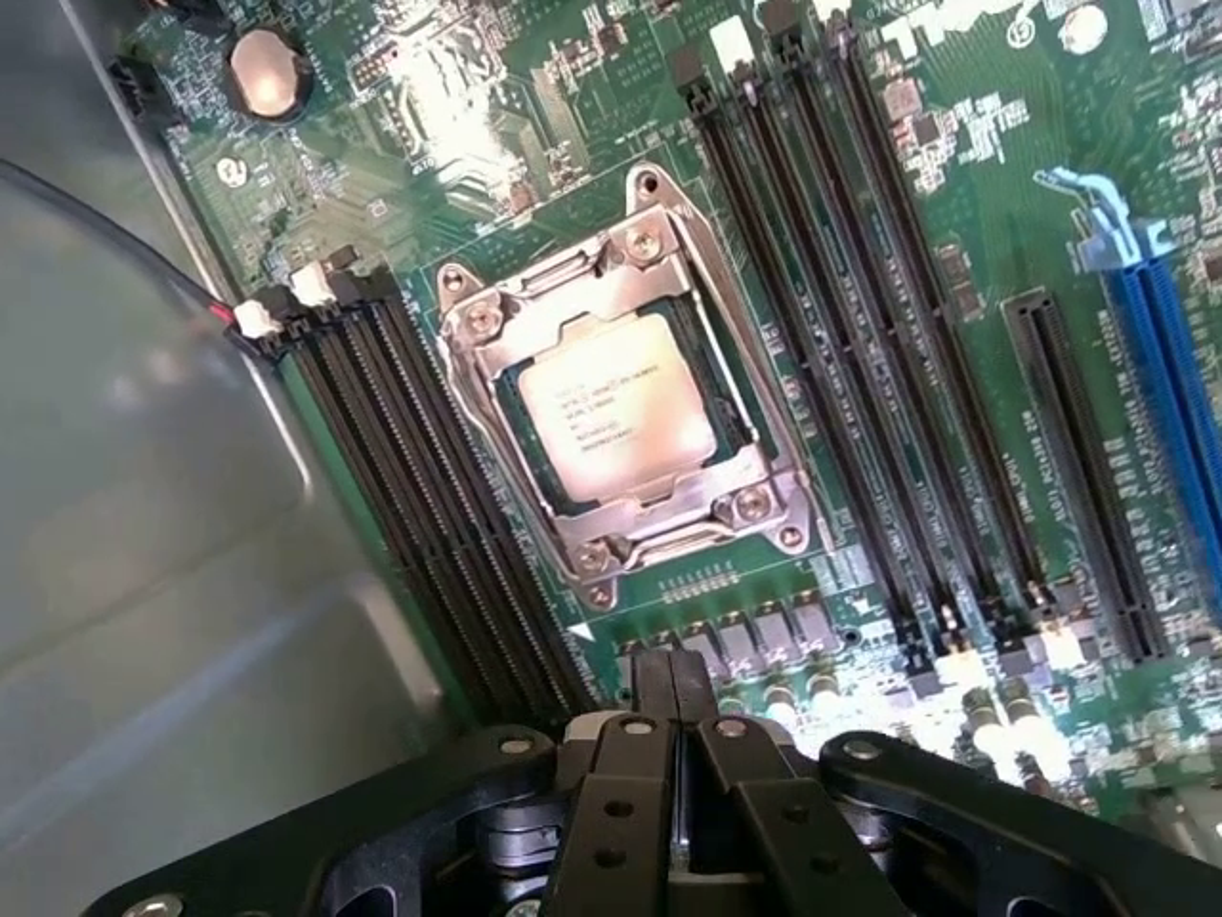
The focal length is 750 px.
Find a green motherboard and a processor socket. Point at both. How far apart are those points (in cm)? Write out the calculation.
Green motherboard: pixel (472, 134), depth ≈ 18.8 cm
Processor socket: pixel (613, 381), depth ≈ 18.9 cm
Difference across the image ≈ 7.2 cm
Depth difference = 18.9 - 18.8 = 0.1 cm
Straight-line distance = sqrt(difference across the image^2 + depth difference^2) = sqrt(7.2^2 + 0.1^2) = 7.2 cm
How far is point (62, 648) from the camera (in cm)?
14.3
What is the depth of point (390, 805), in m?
0.09
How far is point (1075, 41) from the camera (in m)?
0.15
